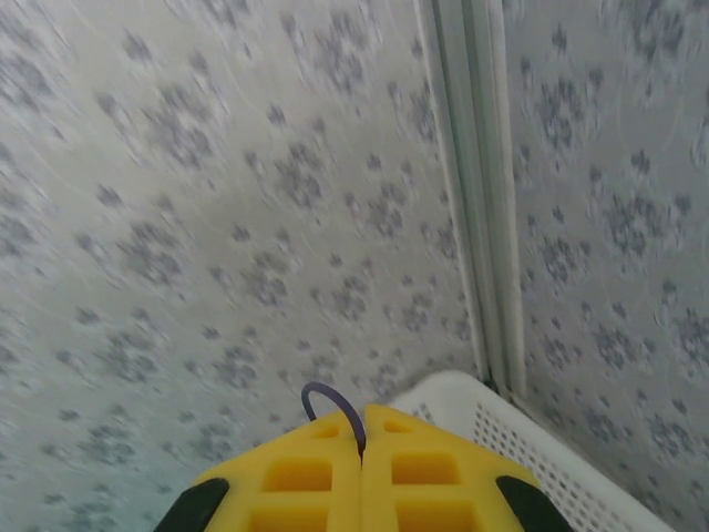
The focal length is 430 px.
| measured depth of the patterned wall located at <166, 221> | 28.4 centimeters |
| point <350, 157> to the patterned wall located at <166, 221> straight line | 13.8 centimeters |
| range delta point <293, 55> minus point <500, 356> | -24.6 centimeters |
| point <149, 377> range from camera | 33.3 centimeters |
